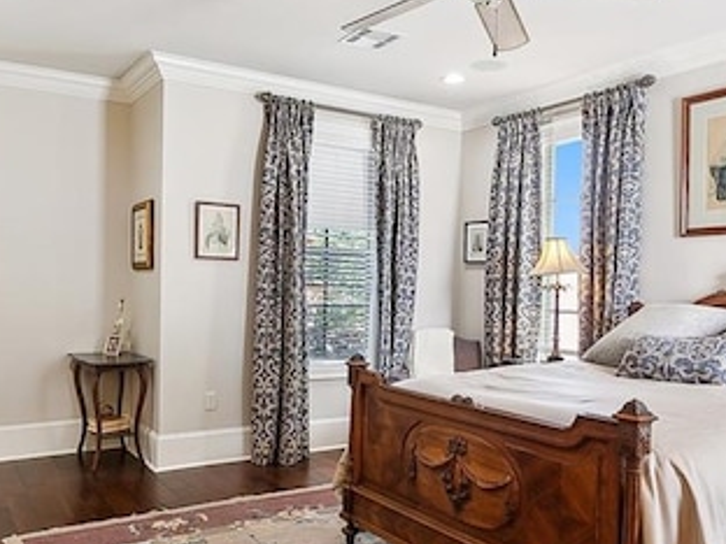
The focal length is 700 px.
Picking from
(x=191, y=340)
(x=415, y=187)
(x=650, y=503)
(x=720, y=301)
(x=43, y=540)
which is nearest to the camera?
(x=650, y=503)

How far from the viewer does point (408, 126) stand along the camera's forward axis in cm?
560

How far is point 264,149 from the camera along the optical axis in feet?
16.3

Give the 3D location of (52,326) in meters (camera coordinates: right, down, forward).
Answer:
(-2.23, 0.39, 4.96)

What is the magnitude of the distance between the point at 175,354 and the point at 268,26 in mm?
2178

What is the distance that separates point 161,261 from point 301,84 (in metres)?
1.65

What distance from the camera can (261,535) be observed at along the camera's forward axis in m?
3.42

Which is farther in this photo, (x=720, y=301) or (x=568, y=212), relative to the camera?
(x=568, y=212)

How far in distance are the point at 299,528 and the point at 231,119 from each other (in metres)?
2.78

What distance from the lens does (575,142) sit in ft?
16.8

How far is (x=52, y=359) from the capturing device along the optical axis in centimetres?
495

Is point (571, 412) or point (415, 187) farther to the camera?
point (415, 187)

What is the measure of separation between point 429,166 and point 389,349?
1.60m

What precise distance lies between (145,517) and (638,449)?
2675 mm

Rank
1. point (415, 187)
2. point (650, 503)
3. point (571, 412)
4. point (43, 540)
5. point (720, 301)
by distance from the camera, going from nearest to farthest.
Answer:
point (650, 503) → point (571, 412) → point (43, 540) → point (720, 301) → point (415, 187)

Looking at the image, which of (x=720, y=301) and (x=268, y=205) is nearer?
(x=720, y=301)

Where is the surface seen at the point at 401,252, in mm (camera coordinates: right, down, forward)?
(297, -150, 5477)

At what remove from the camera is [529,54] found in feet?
14.7

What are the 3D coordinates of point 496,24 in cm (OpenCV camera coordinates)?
(55, -103, 294)

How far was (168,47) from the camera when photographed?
4.38 meters

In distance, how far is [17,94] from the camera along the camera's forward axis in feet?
15.9

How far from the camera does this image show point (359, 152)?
553cm

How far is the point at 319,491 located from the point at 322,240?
6.43 feet
